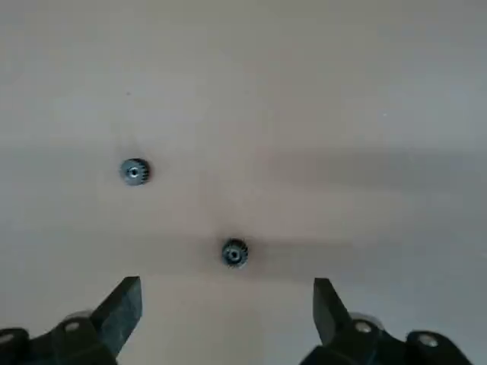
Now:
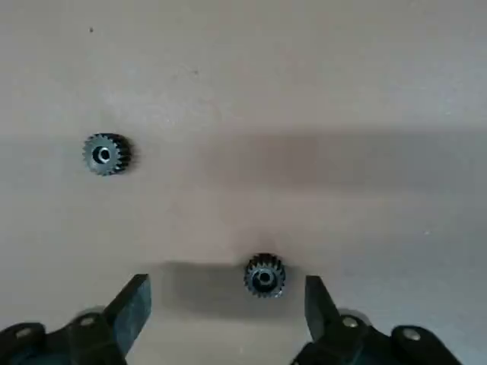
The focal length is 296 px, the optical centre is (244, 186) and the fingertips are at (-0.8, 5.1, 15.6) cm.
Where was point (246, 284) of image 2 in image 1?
[221, 259]
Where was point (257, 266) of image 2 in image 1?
[229, 248]
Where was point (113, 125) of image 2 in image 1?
[140, 153]
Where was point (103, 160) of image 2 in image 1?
[133, 176]
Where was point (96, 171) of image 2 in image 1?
[128, 182]
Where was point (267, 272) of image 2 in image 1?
[235, 251]
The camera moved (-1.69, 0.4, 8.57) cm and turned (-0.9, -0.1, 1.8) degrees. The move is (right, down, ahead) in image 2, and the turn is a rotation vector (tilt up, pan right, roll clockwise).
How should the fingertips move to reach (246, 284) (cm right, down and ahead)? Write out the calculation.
Match in image 1: (221, 259)
Lens distortion: small
Corrected for the turn = (221, 259) rotated by (0.9, 0.1, -1.8) degrees = (224, 255)
Disparity in y = 255 − 284 = -29 px
Pixels from centre = 255 − 186 = 69 px
Depth = (focal length × move down − pixels from centre × move ahead) / disparity = (296 × 0.4 − 69 × 8.57) / (-29) = (118.4 − 591.33) / (-29) = -472.93 / (-29) = 16.3 cm
Right of the camera = (x − centre x) × depth / focal length = (246 − 244) × 16.3 / 296 = 0.1 cm
Down from the camera = (y − centre y) × depth / focal length = (284 − 186) × 16.3 / 296 = 5.4 cm
Offset = (right, down, depth) − fingertips = (0.1, 5.4, 16.3) − (-0.8, 5.1, 15.6) = (0.9, 0.3, 0.7) cm
Would closing now pinch that exact spot? maybe
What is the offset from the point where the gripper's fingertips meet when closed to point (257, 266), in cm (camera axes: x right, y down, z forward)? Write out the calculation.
Match in image 1: (229, 248)
Lens distortion: small
Corrected for the turn = (229, 248) rotated by (0.9, 0.1, -1.8) degrees = (231, 244)
Disparity in x = 231 − 257 = -26 px
Pixels from centre = 231 − 244 = -13 px
Depth = (focal length × move right − pixels from centre × move ahead) / disparity = (296 × (-1.69) − (-13) × 8.57) / (-26) = (-500.24 − (-111.41)) / (-26) = -388.83 / (-26) = 15.0 cm
Right of the camera = (x − centre x) × depth / focal length = (257 − 244) × 15.0 / 296 = 0.7 cm
Down from the camera = (y − centre y) × depth / focal length = (266 − 186) × 15.0 / 296 = 4.1 cm
Offset = (right, down, depth) − fingertips = (0.7, 4.1, 15.0) − (-0.8, 5.1, 15.6) = (1.5, -1.0, -0.6) cm
Would closing now pinch that exact spot? maybe
